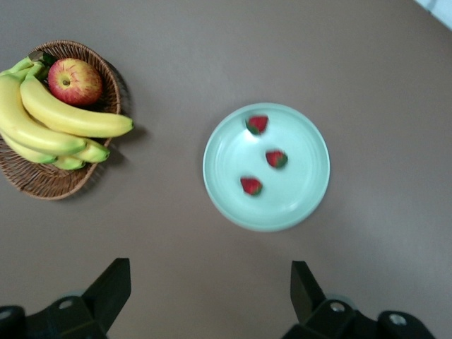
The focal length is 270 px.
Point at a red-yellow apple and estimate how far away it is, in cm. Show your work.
Position in the image: (74, 81)
Edge pixels: (74, 58), (74, 105)
Apparent span = 105 - 58 = 47 px
True span: about 7.0 cm
Distance = focal length * true span / apparent span = 270 * 7.0 / 47 = 40.2 cm
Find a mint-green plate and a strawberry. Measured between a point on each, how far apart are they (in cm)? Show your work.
Mint-green plate: pixel (294, 190), depth: about 44.7 cm
Strawberry: pixel (256, 123), depth: about 42.6 cm
Difference in the image plane: about 12.2 cm
Depth difference = 44.7 - 42.6 = 2.1 cm
Straight-line distance = sqrt(difference in the image plane^2 + depth difference^2) = sqrt(12.2^2 + 2.1^2) = 12.4 cm
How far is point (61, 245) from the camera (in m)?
0.523
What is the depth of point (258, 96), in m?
0.446
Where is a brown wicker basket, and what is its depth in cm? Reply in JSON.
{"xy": [43, 181], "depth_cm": 49.8}
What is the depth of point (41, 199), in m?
0.519
